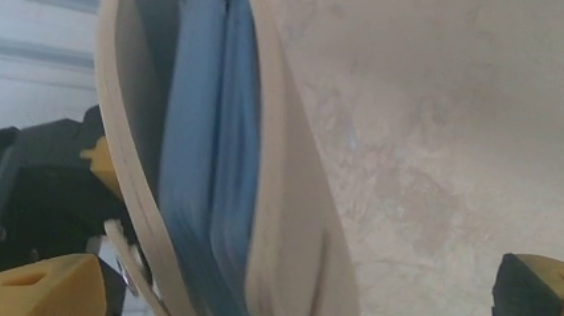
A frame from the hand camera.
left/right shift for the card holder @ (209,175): 1.6cm to the left
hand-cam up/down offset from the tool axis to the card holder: 1.7cm up
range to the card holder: 9.3cm
